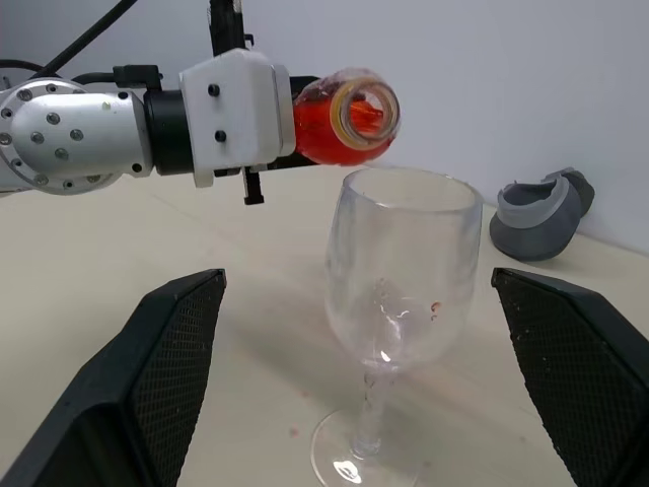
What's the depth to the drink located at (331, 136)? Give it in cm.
About 19.1 cm

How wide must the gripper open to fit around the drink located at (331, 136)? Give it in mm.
About 51 mm

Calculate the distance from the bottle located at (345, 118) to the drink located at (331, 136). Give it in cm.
About 1.1 cm

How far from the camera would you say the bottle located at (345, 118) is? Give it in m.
About 0.185 m

